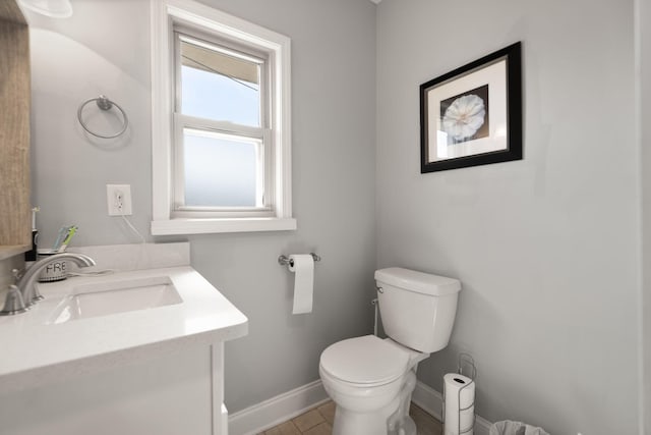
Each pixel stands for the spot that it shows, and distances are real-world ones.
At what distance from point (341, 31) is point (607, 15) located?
4.12ft

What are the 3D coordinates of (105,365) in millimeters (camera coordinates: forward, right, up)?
(509, -386, -258)

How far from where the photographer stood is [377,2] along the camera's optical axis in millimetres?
1937

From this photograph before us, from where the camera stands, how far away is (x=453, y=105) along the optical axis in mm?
1507

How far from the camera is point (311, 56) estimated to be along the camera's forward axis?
1.68m

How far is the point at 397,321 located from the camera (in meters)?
1.50

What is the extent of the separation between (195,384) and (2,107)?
1036 mm

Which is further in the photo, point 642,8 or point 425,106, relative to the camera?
point 425,106

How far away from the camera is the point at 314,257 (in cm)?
162

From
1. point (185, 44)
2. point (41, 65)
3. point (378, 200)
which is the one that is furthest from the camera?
point (378, 200)

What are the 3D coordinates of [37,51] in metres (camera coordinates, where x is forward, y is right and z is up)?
(1.04, -1.03, 0.59)

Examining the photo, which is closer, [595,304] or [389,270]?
[595,304]

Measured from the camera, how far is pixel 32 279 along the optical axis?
77cm

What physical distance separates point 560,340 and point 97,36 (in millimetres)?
2182

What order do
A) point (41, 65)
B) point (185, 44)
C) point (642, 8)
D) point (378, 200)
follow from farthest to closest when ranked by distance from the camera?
point (378, 200) > point (185, 44) > point (41, 65) > point (642, 8)

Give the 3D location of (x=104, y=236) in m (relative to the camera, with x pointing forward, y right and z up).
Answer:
(1.15, -0.88, -0.08)

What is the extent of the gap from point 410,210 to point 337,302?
2.34 feet

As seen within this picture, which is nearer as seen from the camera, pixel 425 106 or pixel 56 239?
pixel 56 239

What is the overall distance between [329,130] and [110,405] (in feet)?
5.05

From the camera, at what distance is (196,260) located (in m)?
1.34

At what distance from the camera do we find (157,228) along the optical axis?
1.22m

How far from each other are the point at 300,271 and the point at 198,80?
3.62 ft

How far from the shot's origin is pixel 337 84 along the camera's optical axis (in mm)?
1773
